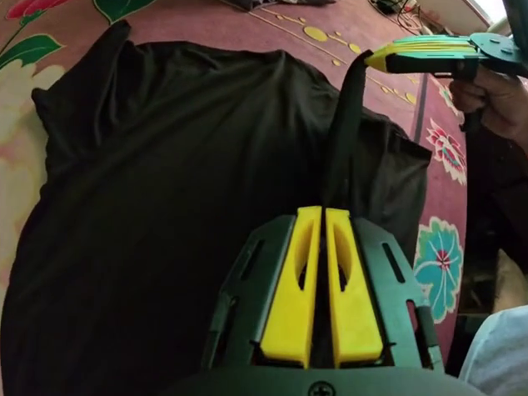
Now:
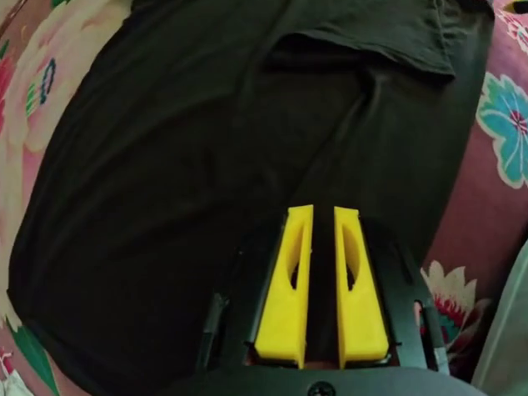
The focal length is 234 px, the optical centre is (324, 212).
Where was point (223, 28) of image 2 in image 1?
[170, 233]
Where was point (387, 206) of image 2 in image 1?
hidden
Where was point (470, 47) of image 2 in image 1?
[406, 206]
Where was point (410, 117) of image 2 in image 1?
hidden
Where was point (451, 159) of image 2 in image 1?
hidden
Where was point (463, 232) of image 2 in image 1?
hidden
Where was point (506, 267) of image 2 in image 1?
hidden
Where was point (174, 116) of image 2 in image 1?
[150, 354]
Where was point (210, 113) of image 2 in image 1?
[188, 352]
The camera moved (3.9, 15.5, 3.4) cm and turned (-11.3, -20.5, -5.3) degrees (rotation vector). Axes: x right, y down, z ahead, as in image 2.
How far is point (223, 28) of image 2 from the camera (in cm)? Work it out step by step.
Same point in image 1: (170, 233)
Lens distortion: too large to triangulate
Estimated depth ≈ 18.1 cm
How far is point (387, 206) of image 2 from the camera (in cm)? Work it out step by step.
Same point in image 1: hidden, so can't triangulate
Estimated depth ≈ 18.5 cm
